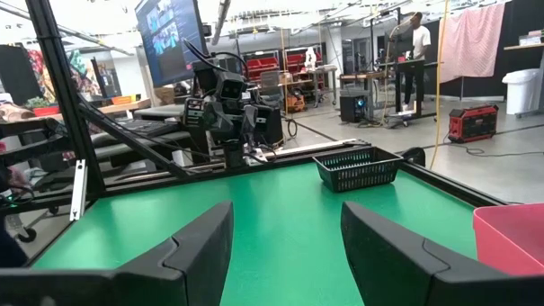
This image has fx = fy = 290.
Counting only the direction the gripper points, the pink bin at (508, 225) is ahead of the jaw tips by 0.19 metres.
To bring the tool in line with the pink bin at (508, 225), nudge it right.
